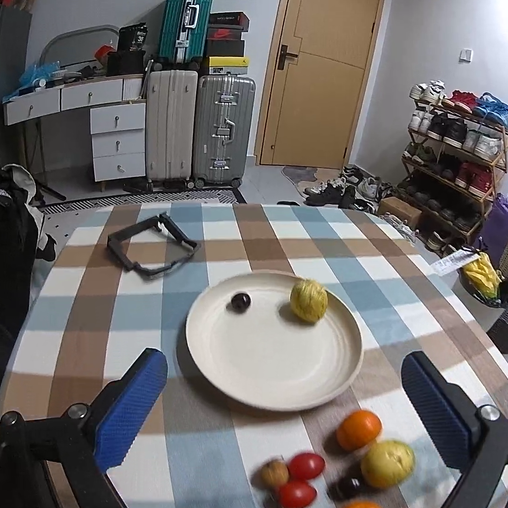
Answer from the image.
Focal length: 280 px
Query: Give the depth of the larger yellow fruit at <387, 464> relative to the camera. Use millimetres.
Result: 177 mm.
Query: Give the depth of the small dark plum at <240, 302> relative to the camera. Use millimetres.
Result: 337 mm.
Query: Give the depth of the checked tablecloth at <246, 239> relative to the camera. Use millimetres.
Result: 492 mm.
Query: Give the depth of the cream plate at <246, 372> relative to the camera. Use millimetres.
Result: 280 mm.
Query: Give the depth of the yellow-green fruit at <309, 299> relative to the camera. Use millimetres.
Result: 333 mm.
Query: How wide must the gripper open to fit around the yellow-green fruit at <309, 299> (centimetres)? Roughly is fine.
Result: 5 cm.
